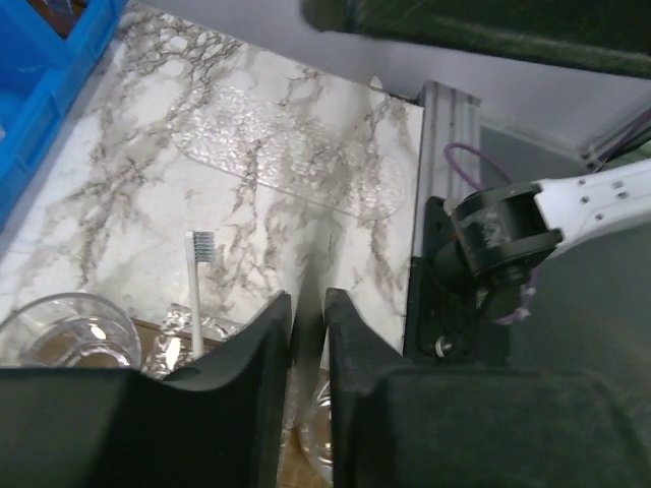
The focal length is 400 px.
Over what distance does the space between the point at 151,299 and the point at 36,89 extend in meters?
0.21

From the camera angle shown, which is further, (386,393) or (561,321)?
(561,321)

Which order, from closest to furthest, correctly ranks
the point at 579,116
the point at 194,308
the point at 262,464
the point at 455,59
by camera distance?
1. the point at 262,464
2. the point at 194,308
3. the point at 455,59
4. the point at 579,116

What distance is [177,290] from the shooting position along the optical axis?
37.6 cm

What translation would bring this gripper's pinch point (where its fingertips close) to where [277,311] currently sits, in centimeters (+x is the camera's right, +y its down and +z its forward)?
(-0.8, 0.0, -3.2)

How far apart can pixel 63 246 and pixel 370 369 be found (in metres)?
0.38

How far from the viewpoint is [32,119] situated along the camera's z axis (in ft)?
1.13

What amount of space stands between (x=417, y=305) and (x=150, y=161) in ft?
1.07

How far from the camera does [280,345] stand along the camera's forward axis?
0.10 m

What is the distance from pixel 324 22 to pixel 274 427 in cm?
8.2

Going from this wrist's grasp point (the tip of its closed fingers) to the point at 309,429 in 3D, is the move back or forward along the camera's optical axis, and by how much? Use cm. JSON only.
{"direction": "forward", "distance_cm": 17.4}

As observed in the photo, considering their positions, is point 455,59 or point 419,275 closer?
point 419,275

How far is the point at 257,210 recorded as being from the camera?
0.43 meters

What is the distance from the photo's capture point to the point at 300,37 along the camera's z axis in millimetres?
556

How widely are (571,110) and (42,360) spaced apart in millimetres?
709

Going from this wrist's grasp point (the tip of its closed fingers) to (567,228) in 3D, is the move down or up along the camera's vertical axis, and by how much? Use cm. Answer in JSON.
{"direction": "up", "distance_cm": 3.6}

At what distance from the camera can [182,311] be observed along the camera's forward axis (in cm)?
26.8

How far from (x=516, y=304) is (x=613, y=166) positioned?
32.3cm

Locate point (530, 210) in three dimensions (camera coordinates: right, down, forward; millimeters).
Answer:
(175, -33, 344)

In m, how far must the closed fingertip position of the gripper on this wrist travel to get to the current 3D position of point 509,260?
0.24

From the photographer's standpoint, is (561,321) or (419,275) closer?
(419,275)

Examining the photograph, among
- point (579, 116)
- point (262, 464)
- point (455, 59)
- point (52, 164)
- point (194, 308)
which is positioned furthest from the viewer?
point (579, 116)

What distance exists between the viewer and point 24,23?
1.106ft

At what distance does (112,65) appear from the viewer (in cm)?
45.5

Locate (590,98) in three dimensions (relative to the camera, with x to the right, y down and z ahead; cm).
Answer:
(38.0, -22.0, 57.3)

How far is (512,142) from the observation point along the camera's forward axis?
1.978 ft

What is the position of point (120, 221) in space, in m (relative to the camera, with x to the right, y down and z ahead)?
(-0.204, -0.028, 0.387)
